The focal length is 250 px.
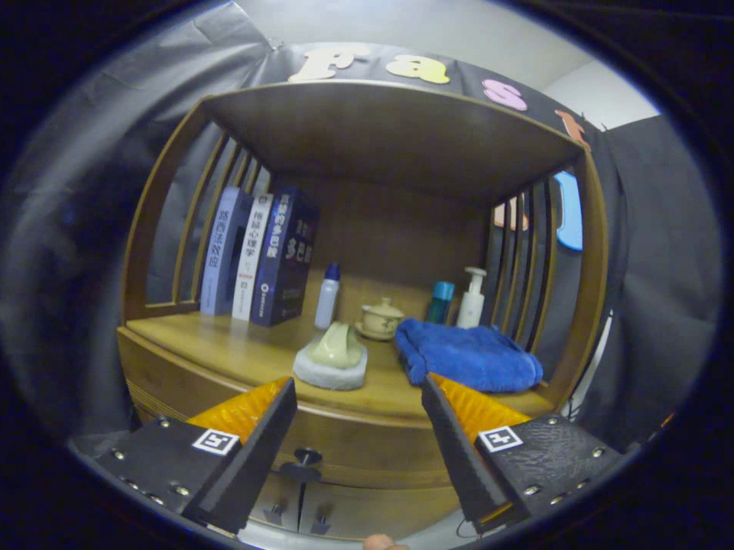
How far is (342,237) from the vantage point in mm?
543

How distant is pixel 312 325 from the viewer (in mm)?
446

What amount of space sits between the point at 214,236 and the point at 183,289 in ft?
0.368

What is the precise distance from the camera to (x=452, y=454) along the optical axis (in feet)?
0.235

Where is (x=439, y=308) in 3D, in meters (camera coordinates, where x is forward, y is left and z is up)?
(0.451, -0.135, -0.072)

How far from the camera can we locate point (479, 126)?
0.259m

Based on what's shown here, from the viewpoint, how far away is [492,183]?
41.2 cm

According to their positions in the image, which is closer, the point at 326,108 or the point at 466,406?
the point at 466,406

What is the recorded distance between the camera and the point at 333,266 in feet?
1.486

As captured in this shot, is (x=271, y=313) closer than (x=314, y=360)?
No

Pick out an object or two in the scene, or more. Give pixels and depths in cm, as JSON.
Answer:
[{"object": "drawer", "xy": [357, 451], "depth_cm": 16.5}, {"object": "worktop", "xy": [235, 355], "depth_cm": 23.4}]

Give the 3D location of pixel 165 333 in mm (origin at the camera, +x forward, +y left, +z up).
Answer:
(224, 246, -79)

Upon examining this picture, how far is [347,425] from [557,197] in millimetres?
847

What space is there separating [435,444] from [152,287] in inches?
28.19

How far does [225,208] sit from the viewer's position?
0.359 metres

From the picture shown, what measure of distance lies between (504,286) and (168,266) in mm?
769

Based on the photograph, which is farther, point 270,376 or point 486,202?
point 486,202

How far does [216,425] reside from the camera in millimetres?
72
